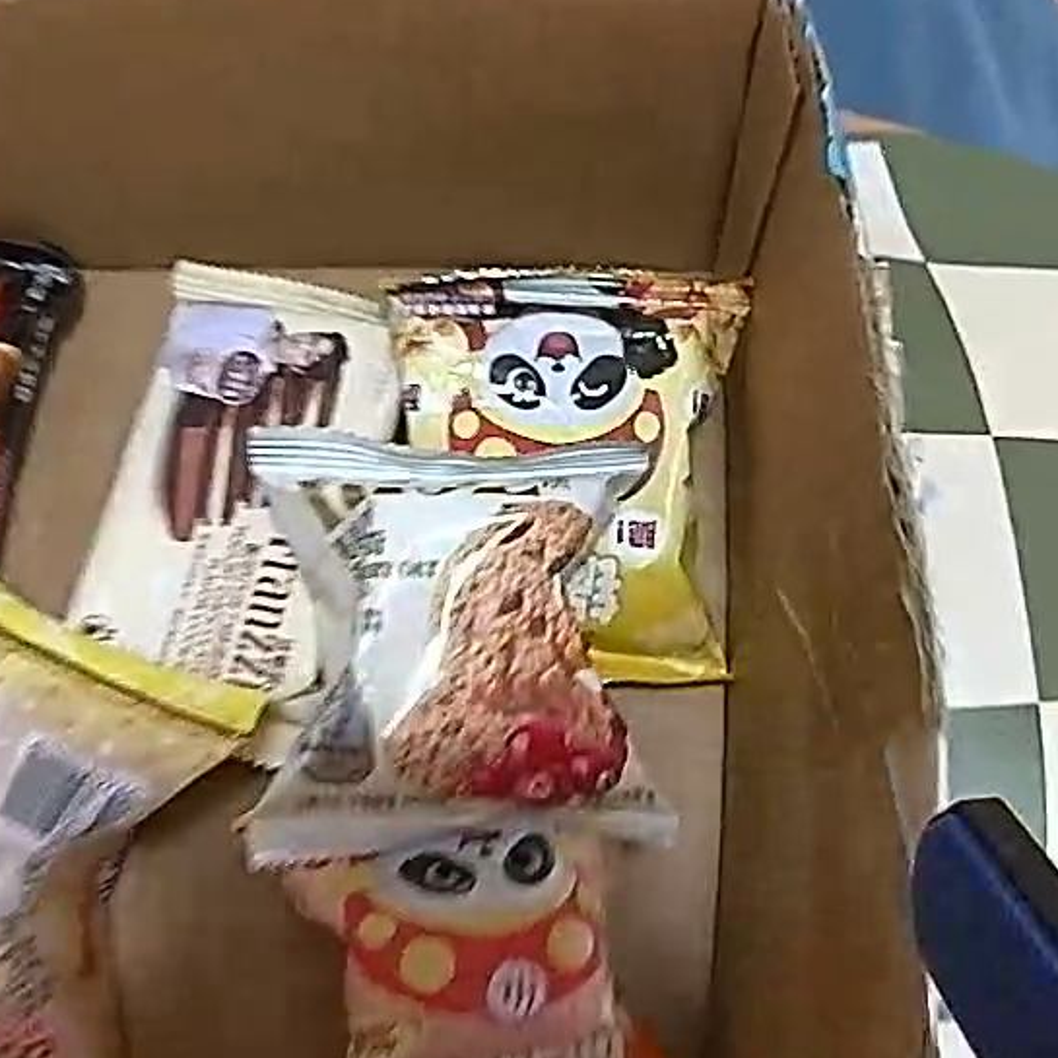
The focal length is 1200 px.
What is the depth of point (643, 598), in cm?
27.4
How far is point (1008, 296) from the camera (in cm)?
34.1
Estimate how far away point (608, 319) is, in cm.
29.3
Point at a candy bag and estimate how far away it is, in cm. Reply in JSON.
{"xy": [499, 1057], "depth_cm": 22.1}
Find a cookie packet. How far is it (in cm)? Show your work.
Position in the image: (457, 575)
Edge pixels: (461, 457), (461, 831)
Apparent size = 831 − 457 = 374 px
Physical size ≈ 8.0 cm
Depth = focal length × physical size ÷ apparent size = 1200 × 8.0 ÷ 374 = 25.7 cm
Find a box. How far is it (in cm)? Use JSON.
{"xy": [348, 111], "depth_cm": 29.3}
